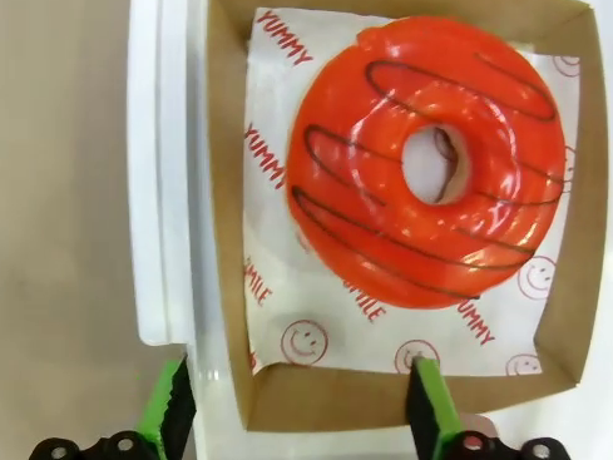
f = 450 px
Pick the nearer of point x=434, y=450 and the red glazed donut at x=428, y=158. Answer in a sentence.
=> Looking at point x=434, y=450 and the red glazed donut at x=428, y=158, the camera sits closer to point x=434, y=450.
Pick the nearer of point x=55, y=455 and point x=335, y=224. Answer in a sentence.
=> Looking at point x=55, y=455 and point x=335, y=224, the camera sits closer to point x=55, y=455.
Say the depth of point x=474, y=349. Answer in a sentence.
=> In this image, the depth of point x=474, y=349 is roughly 171 millimetres.
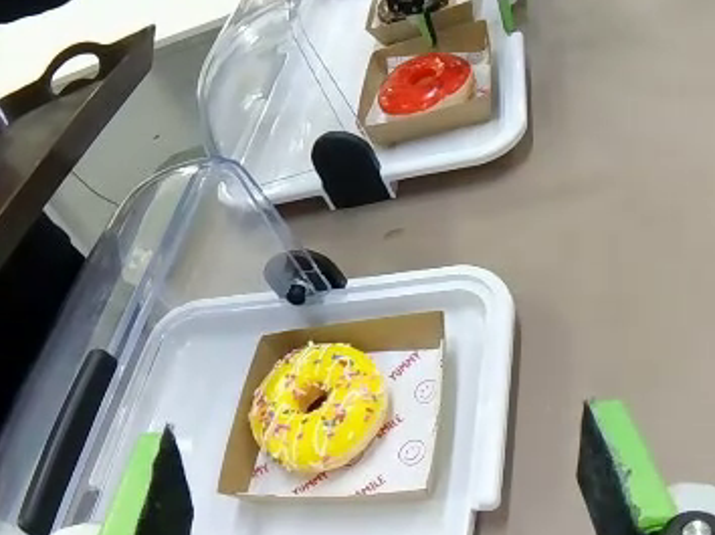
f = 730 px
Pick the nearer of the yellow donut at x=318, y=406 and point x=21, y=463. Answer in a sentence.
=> Looking at the yellow donut at x=318, y=406 and point x=21, y=463, the camera sits closer to point x=21, y=463.
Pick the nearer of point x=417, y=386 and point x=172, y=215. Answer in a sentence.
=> Looking at point x=417, y=386 and point x=172, y=215, the camera sits closer to point x=172, y=215.
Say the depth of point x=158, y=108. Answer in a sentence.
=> In this image, the depth of point x=158, y=108 is roughly 1515 millimetres.
